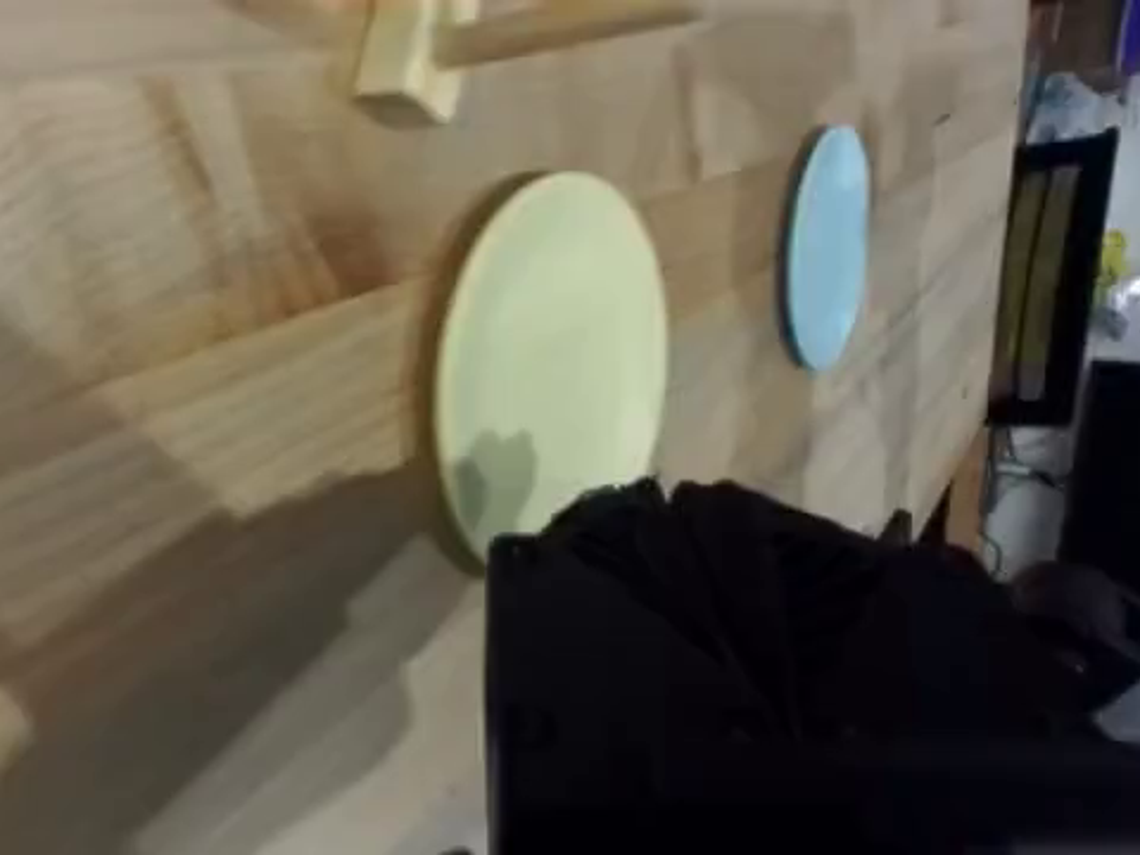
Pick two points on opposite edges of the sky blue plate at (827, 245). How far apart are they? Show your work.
Physical size: about 11.4 cm
Opposite edges: (822, 127), (822, 369)
Size in pixels = 369 - 127 = 242 px
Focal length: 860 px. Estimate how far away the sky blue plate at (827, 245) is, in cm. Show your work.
Depth = focal length * physical size / size in pixels = 860 * 11.4 / 242 = 40.5 cm
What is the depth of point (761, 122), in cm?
34.7
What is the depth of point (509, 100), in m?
0.217
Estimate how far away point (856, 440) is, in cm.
52.9
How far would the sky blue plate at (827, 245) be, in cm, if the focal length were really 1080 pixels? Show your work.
Depth = focal length * physical size / size in pixels = 1080 * 11.4 / 242 = 50.9 cm
